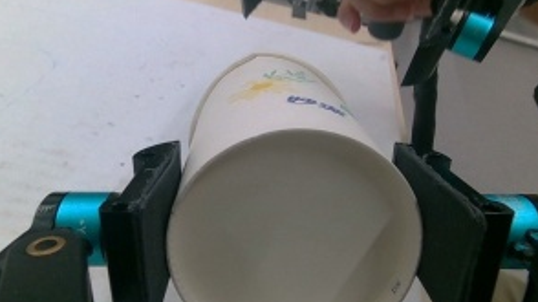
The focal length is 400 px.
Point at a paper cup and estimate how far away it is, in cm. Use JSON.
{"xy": [295, 229], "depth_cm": 8.0}
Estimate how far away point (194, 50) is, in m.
0.403
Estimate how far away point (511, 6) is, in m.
0.150
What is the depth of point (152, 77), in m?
0.352
